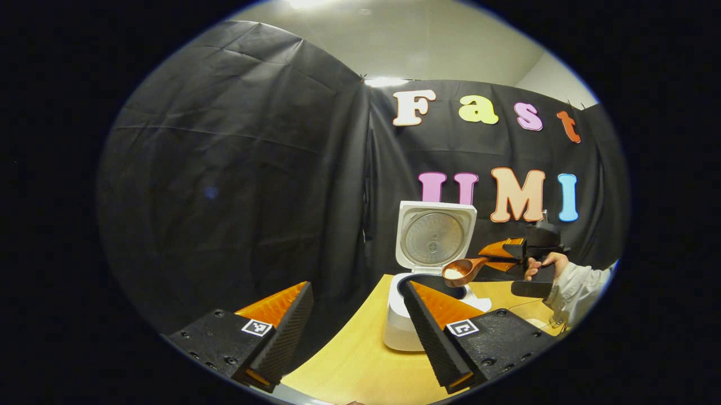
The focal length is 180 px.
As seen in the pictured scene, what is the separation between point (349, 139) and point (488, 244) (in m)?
0.990

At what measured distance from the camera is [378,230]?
976mm

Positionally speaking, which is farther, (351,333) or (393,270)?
(393,270)

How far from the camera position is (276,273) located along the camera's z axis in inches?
22.38

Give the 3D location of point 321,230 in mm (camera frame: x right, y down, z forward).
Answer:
(-174, 126, 771)

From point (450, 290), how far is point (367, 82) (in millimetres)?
1539

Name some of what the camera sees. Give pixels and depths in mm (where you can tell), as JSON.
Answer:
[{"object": "open rice cooker", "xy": [402, 324], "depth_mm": 289}, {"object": "worktop", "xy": [349, 360]}, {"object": "wooden spoon", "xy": [462, 271]}]

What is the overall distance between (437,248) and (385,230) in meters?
0.470

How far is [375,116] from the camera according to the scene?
1060mm

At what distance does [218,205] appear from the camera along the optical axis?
1.285 feet

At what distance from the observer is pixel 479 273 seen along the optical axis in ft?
2.550

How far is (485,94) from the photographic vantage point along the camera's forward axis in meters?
0.726

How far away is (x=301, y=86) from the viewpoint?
0.581 metres

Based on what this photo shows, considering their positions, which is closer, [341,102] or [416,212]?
[416,212]

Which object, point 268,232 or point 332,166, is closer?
point 268,232

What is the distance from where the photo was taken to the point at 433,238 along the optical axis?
0.498 metres

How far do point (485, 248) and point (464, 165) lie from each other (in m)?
0.707

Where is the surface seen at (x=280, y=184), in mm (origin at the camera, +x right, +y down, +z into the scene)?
(-280, -83, 583)
